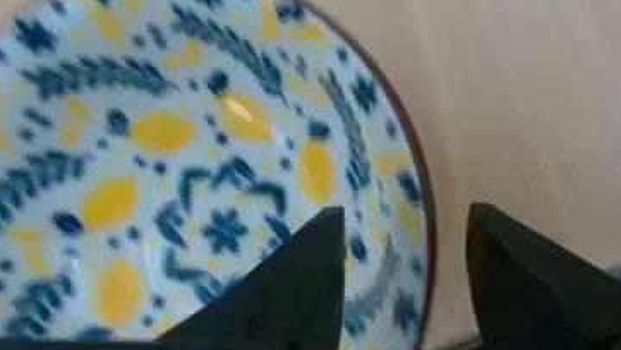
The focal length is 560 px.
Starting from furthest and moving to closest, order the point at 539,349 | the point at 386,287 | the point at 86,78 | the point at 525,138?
the point at 525,138
the point at 86,78
the point at 386,287
the point at 539,349

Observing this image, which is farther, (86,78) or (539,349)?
(86,78)

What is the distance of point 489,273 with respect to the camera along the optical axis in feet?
0.293

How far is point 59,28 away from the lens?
0.439 ft

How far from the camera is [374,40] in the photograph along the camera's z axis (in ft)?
0.589

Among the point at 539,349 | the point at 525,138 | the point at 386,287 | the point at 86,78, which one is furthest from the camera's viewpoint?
the point at 525,138

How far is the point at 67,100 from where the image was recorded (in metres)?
0.146

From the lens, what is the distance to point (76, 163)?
6.06 inches

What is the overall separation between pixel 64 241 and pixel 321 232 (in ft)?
0.307

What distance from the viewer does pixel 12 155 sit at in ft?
0.475

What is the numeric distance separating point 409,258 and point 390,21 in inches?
3.61

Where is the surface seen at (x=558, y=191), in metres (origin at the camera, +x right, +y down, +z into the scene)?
(0.076, 0.005, 0.165)

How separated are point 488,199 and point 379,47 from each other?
0.197 ft

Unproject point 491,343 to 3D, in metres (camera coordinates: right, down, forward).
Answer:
(0.030, 0.027, 0.091)

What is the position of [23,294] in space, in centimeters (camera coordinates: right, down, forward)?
(-7.3, 3.0, 14.7)

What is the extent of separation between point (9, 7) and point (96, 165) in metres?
0.101

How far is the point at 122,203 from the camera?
0.518 feet

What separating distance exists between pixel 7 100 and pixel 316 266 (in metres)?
0.102

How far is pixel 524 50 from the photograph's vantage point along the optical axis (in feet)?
0.551

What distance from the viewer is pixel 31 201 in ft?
0.492

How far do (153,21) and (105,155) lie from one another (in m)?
0.042

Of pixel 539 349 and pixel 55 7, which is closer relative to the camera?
pixel 539 349

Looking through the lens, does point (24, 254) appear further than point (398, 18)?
No
